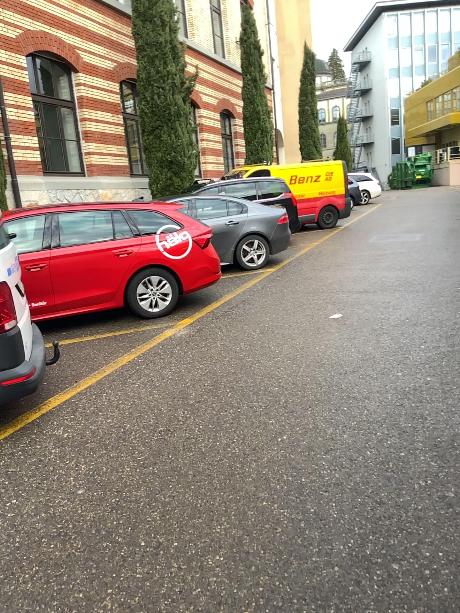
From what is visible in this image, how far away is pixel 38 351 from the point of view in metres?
3.55

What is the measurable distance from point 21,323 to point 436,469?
8.87ft

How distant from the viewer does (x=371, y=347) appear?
176 inches

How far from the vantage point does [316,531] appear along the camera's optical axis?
2.25 metres

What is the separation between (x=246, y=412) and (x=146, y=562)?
145 cm

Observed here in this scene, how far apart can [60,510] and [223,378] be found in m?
1.77

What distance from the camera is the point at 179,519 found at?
2408 millimetres

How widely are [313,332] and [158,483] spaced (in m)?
2.65

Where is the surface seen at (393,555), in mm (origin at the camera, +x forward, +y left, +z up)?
(2082, -671, -1047)

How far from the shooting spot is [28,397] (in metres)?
3.91

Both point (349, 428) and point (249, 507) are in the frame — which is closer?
point (249, 507)

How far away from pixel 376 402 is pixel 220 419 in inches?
41.8

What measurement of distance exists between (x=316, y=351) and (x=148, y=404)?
1.61 m

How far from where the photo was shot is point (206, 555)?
2166mm

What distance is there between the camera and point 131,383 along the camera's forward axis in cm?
410

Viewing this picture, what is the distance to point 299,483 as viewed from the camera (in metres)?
2.61

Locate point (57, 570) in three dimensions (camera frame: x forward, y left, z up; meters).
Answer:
(2.15, 0.73, -1.14)

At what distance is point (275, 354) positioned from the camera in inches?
178

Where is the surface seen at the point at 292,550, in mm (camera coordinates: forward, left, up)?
(2148, -267, -1060)
